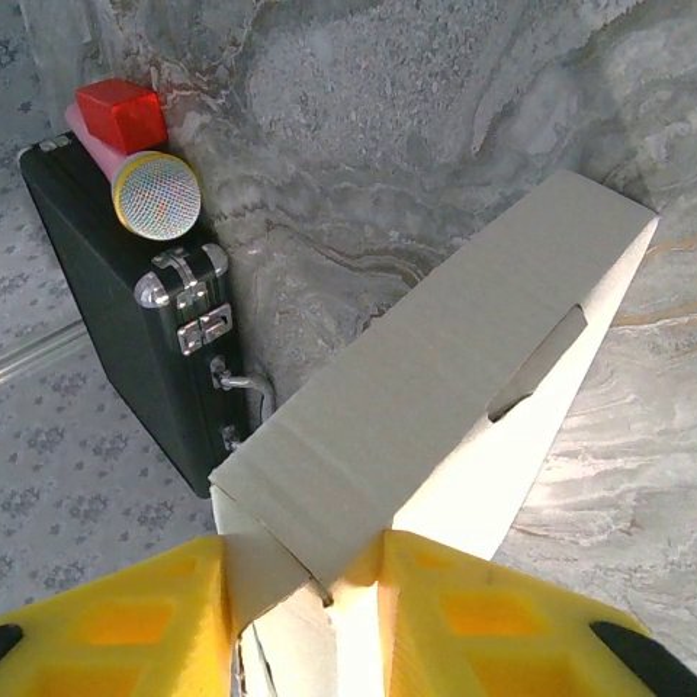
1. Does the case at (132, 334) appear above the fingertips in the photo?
yes
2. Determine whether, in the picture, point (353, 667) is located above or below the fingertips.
below
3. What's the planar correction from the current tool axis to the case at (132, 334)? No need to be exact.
left by 12 centimeters, then down by 9 centimeters
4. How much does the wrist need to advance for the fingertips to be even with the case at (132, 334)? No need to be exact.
approx. 31 centimeters
